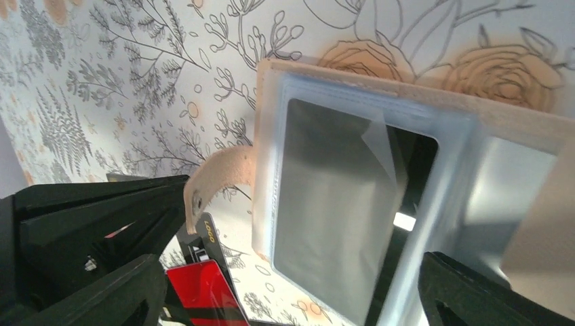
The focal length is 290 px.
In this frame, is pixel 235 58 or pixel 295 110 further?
pixel 235 58

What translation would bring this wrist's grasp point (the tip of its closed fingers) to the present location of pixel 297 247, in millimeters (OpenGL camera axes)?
(2, -2, -34)

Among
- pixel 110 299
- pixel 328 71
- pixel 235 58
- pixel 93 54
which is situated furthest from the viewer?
pixel 93 54

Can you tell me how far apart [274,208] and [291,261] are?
0.027m

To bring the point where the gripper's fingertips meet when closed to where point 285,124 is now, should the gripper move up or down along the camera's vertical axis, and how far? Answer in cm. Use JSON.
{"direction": "up", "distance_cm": 5.0}

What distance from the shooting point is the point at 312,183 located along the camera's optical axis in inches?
4.45

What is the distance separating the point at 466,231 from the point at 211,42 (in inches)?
5.10

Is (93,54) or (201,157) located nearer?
(201,157)

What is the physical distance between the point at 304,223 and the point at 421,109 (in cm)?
6.5

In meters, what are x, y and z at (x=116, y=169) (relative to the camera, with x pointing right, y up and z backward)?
(-0.152, -0.003, -0.254)

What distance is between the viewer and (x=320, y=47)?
106 mm

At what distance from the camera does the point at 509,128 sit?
0.074 m

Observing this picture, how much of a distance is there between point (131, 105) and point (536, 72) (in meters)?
0.215

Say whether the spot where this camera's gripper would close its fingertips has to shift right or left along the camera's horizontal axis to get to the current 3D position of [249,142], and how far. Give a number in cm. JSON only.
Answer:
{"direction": "left", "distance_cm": 2.1}

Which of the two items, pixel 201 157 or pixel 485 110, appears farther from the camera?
pixel 201 157

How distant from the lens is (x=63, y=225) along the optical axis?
0.123 meters

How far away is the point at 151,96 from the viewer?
0.183 meters

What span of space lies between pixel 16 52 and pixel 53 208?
0.298 m

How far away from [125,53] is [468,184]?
20.3cm

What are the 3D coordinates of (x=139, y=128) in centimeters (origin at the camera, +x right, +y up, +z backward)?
(-10.6, 2.7, -20.5)

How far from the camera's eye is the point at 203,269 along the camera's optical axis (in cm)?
21.1

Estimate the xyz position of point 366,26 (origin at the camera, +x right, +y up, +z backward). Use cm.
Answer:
(2.5, 4.5, -9.4)

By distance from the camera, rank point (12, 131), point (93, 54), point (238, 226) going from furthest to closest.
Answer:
point (12, 131), point (93, 54), point (238, 226)

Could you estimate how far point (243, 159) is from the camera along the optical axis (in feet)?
0.465

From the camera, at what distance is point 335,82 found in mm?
97

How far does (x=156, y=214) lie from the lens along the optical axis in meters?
0.169

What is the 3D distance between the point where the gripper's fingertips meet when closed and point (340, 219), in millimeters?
27
